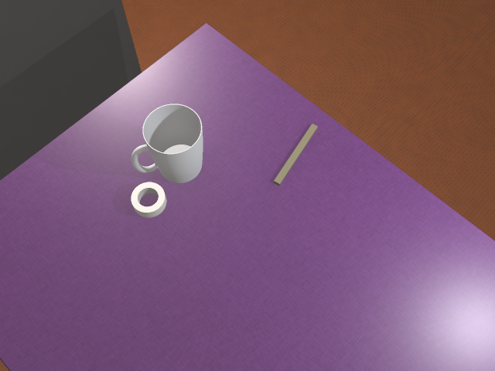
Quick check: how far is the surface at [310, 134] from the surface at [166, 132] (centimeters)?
Roughly 23.4 cm.
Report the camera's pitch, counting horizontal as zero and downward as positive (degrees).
Roughly 63°.
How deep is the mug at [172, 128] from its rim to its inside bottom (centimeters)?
Roughly 10.2 cm.
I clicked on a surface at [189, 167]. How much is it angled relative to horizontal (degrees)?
Roughly 85°.
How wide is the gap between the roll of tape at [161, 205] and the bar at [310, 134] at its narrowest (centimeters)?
Roughly 17.1 cm.
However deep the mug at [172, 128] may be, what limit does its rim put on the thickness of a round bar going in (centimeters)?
Roughly 8.3 cm.
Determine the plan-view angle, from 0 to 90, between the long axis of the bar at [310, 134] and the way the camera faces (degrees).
Roughly 32°.
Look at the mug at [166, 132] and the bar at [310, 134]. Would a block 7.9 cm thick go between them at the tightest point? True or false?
True.
